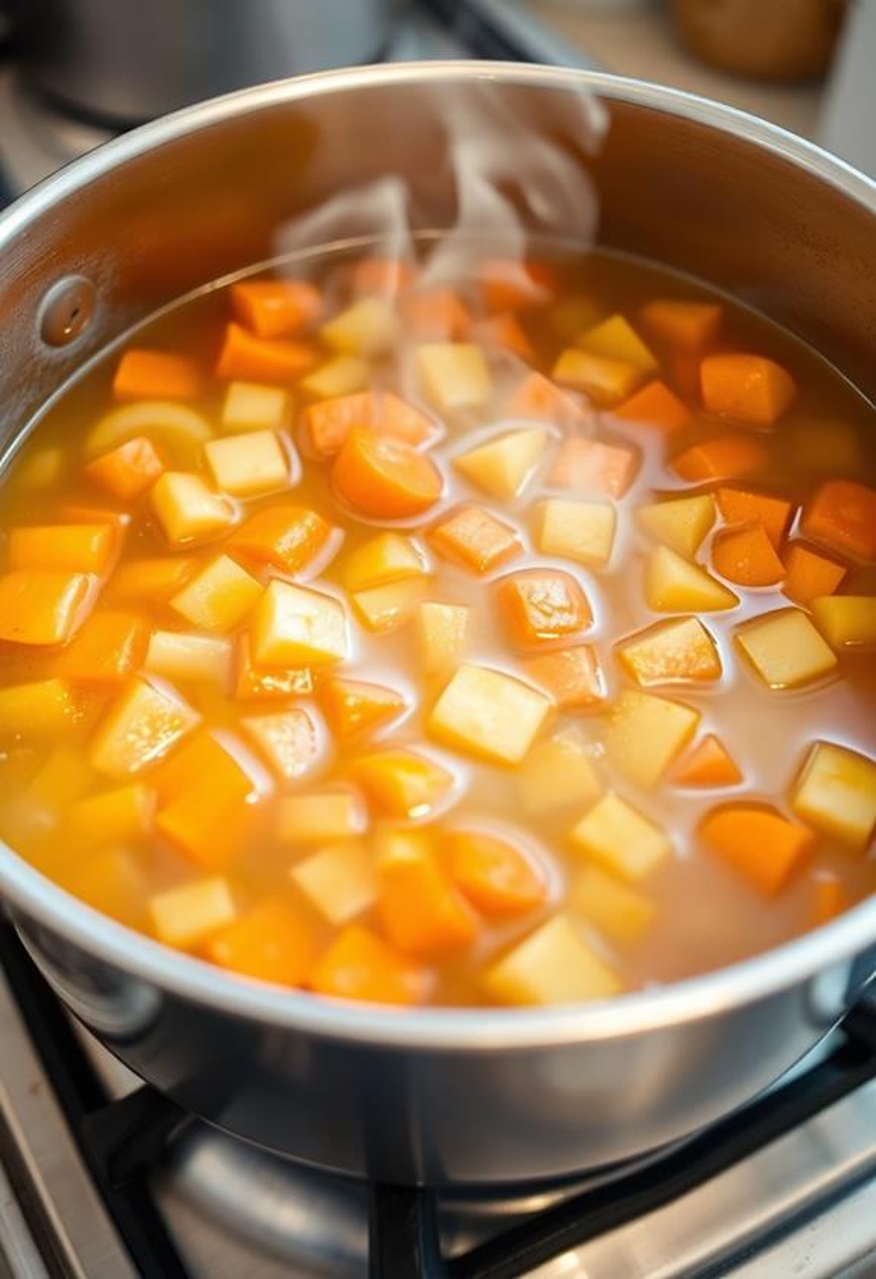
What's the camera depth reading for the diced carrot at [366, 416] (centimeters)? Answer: 48.7
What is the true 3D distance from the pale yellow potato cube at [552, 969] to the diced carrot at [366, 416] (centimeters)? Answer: 15.5
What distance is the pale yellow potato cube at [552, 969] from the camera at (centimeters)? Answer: 38.8
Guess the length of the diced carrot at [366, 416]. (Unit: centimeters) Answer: 2.9
